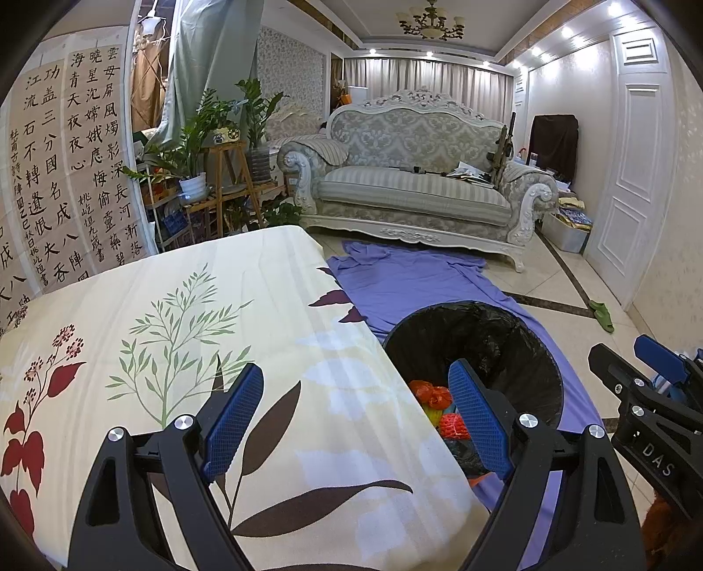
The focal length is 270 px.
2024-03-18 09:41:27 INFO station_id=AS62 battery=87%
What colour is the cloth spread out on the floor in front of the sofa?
The cloth on the floor is purple-blue.

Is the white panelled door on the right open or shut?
Shut

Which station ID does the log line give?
The log line gives the station ID as AS62.

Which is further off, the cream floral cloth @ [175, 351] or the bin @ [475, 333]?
bin

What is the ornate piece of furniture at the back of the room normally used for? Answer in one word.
Sitting

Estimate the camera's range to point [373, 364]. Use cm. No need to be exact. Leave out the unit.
24

